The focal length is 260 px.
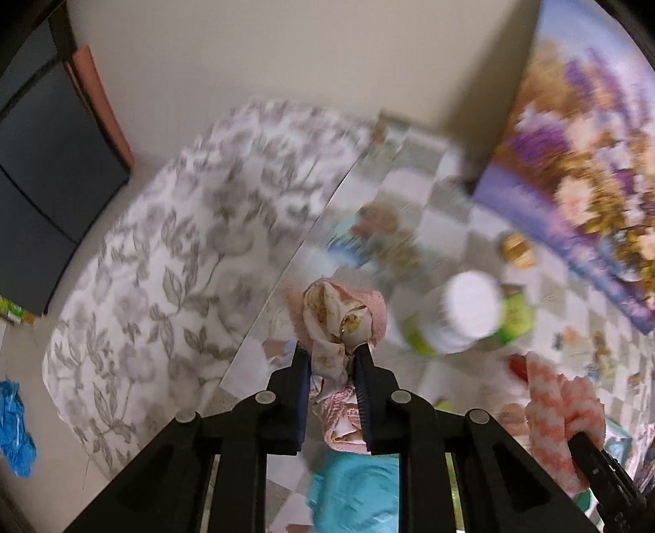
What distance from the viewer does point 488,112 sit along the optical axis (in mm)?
306

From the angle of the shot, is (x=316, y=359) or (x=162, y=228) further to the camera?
(x=162, y=228)

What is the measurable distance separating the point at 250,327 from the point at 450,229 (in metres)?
0.27

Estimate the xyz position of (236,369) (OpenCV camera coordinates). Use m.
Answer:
(-0.091, 0.102, 0.233)

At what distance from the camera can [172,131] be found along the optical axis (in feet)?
2.31

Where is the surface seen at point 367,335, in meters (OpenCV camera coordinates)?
(0.018, 0.030, 0.111)

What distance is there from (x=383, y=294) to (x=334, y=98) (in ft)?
1.23

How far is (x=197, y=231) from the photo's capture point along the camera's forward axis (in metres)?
0.31

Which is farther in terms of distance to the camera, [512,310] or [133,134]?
[133,134]

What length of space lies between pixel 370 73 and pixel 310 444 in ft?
1.71

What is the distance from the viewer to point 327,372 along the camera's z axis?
0.347 feet

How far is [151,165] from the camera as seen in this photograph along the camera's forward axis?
996mm

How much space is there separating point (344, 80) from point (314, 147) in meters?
0.15

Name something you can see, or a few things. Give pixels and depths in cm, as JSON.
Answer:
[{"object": "grey floral cloth", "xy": [161, 296], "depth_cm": 26.6}, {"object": "pink floral scrunchie", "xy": [340, 315], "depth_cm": 10.9}]

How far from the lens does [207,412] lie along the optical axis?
211mm

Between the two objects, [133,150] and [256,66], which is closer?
[256,66]

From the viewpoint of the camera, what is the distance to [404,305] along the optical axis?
26.5cm

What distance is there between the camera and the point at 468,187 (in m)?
0.35
